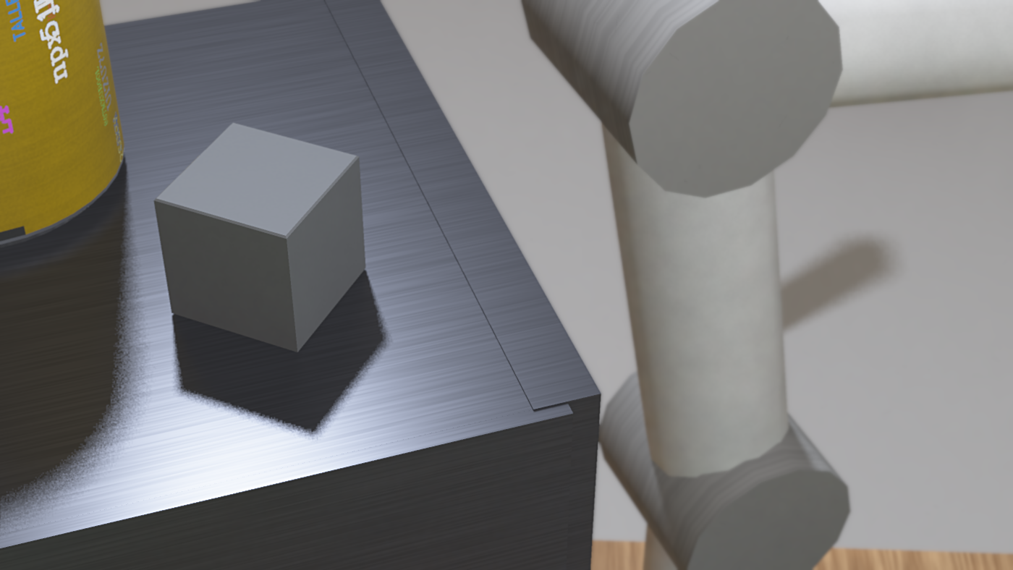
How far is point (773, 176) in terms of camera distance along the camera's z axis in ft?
2.17

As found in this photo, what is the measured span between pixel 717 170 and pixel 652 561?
0.910ft

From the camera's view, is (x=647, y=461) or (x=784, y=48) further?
(x=647, y=461)

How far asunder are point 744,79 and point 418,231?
8.13 inches

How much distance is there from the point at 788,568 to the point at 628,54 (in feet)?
1.03

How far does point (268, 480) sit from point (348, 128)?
0.436 feet

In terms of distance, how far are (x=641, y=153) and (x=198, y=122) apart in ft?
0.61

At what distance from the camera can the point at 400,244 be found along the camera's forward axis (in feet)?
1.36

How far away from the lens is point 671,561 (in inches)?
31.62

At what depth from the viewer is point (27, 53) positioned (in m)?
0.38

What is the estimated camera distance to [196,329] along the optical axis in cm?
38.9

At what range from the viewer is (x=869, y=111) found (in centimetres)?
250.4

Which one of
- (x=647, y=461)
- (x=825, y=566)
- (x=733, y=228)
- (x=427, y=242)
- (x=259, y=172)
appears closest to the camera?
(x=259, y=172)

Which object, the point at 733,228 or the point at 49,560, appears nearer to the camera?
the point at 49,560

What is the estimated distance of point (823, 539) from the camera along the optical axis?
0.78 m

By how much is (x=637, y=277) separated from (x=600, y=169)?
1.71m

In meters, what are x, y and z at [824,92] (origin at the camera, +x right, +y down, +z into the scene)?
(0.116, -0.070, 0.605)

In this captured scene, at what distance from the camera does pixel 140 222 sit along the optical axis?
0.42 m

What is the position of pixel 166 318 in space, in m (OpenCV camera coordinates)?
(-0.080, 0.008, 0.392)

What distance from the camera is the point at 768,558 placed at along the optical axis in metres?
0.77

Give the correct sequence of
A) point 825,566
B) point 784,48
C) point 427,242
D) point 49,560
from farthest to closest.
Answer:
point 825,566 → point 784,48 → point 427,242 → point 49,560

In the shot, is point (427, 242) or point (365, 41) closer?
point (427, 242)

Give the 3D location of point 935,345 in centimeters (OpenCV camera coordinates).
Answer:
(54.2, 7.6, 209.5)
